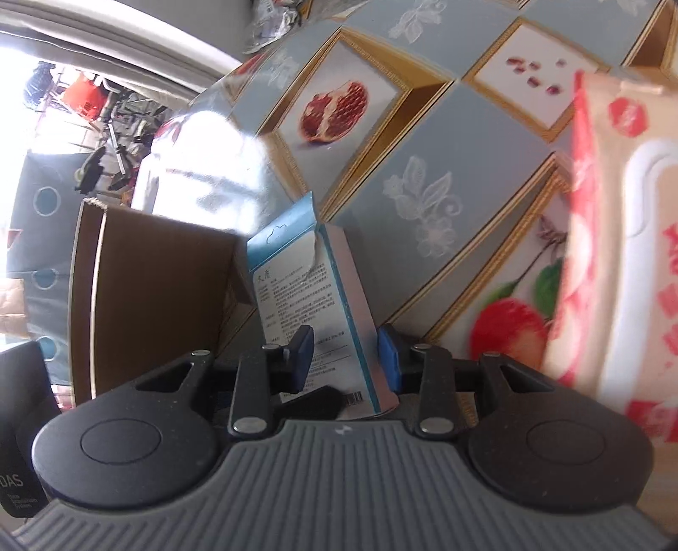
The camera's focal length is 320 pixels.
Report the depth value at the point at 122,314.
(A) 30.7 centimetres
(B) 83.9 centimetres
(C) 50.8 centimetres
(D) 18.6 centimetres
(D) 18.6 centimetres
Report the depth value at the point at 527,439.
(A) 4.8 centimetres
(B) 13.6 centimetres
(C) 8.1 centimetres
(A) 4.8 centimetres
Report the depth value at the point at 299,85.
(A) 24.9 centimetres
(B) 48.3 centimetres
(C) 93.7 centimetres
(A) 24.9 centimetres
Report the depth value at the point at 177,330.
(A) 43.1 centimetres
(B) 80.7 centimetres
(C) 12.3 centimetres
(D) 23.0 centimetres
(D) 23.0 centimetres
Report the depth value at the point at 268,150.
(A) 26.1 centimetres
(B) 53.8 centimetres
(A) 26.1 centimetres
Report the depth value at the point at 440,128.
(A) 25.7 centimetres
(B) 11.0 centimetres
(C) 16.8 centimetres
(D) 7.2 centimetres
(C) 16.8 centimetres
